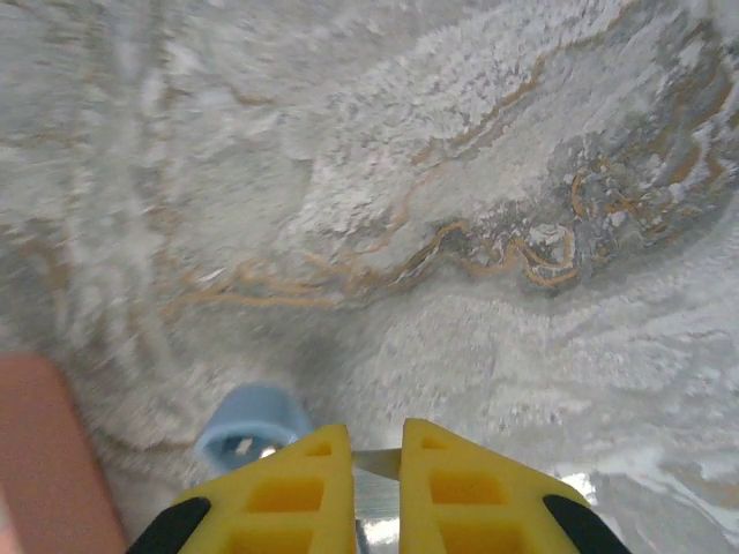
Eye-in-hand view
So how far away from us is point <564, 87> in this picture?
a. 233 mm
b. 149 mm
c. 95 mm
b
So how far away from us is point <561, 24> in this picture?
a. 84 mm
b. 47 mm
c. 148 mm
c
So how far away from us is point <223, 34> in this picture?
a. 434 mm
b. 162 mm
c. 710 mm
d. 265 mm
b
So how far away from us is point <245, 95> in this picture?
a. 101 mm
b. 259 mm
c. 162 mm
c
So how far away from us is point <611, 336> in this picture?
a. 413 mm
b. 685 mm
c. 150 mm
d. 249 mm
c
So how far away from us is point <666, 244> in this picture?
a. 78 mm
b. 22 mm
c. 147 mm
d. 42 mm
c
